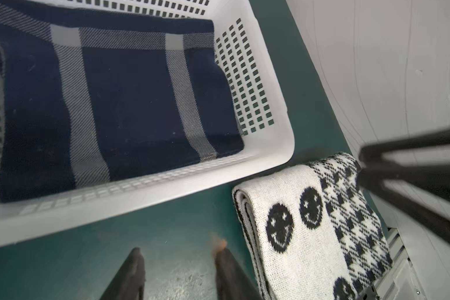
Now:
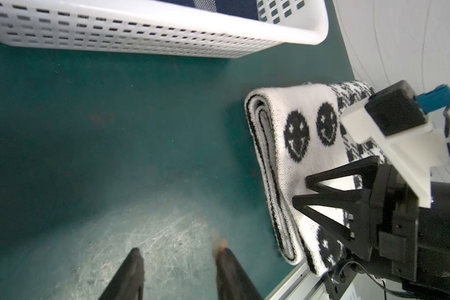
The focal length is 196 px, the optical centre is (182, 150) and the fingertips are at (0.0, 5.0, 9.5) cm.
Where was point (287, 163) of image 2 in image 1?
[271, 255]
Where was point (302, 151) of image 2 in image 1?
[287, 240]
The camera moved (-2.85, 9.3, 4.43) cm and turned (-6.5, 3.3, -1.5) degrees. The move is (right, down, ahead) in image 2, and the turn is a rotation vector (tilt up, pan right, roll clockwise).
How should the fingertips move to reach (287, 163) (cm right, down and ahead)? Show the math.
In image 1: (271, 255)
Lens distortion: small, but non-square pixels can throw off triangulation
Depth: about 24.8 cm
Right of the camera = (x - centre x) * depth / focal length = (287 - 182) * 24.8 / 196 = 13.3 cm
Down from the camera = (y - centre y) * depth / focal length = (163 - 150) * 24.8 / 196 = 1.6 cm
From the fingertips = (right, down, depth) - fingertips = (13.3, 1.6, 24.8) - (0.0, 5.0, 9.5) = (13.3, -3.4, 15.3) cm
Between the fingers? no
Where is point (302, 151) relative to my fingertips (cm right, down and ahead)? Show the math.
In image 1: (287, 240)
Lens distortion: small, but non-square pixels can throw off triangulation
Depth: about 26.5 cm
Right of the camera = (x - centre x) * depth / focal length = (302 - 182) * 26.5 / 196 = 16.2 cm
Down from the camera = (y - centre y) * depth / focal length = (151 - 150) * 26.5 / 196 = 0.1 cm
From the fingertips = (right, down, depth) - fingertips = (16.2, 0.1, 26.5) - (0.0, 5.0, 9.5) = (16.2, -4.9, 17.0) cm
Between the fingers? no
